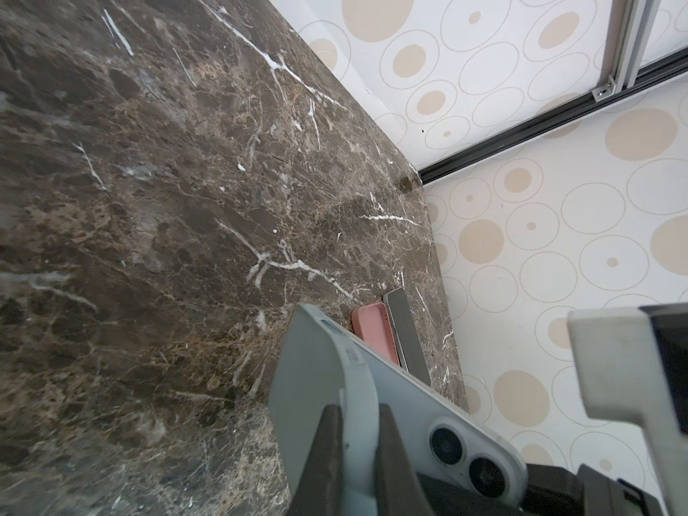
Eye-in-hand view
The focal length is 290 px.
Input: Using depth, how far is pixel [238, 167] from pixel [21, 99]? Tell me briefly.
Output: The distance from pixel [238, 167] to pixel [21, 99] is 12.1 centimeters.
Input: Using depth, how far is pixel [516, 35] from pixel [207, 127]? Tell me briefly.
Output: The distance from pixel [516, 35] to pixel [207, 127] is 52.9 centimeters.
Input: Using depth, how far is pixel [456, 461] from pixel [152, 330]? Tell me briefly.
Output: The distance from pixel [456, 461] to pixel [152, 330] is 17.0 centimeters.
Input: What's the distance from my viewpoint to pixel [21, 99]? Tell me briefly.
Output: From the lens, pixel [21, 99] is about 14.6 centimeters away.
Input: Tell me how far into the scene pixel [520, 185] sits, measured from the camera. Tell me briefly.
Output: The camera is separated from pixel [520, 185] by 67.2 centimeters.
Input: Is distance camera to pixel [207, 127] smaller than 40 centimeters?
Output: yes
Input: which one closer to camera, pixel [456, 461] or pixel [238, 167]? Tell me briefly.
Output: Comparing how far pixel [456, 461] and pixel [238, 167] are from the camera, the nearer is pixel [456, 461].
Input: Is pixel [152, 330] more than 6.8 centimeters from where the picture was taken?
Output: yes
